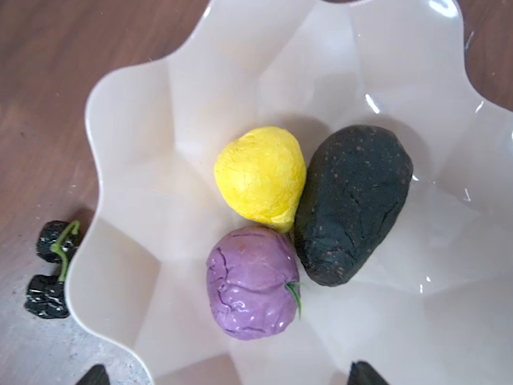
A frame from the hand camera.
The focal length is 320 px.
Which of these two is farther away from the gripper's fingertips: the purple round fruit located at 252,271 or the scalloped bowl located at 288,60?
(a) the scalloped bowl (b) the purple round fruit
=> a
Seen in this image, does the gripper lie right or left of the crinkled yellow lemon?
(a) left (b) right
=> a
